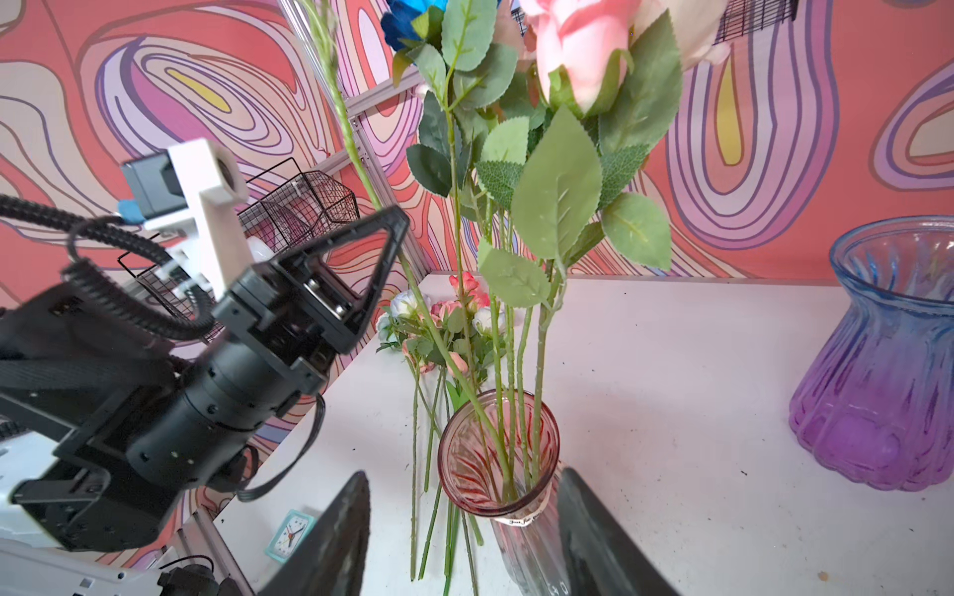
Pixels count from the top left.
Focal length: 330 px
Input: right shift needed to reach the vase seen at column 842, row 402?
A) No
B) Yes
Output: B)
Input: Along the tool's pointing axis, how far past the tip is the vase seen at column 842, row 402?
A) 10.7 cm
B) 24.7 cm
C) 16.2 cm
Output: C)
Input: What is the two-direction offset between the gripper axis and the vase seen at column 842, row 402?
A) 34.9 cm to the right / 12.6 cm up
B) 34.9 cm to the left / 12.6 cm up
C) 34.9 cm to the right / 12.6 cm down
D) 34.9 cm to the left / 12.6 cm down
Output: C)
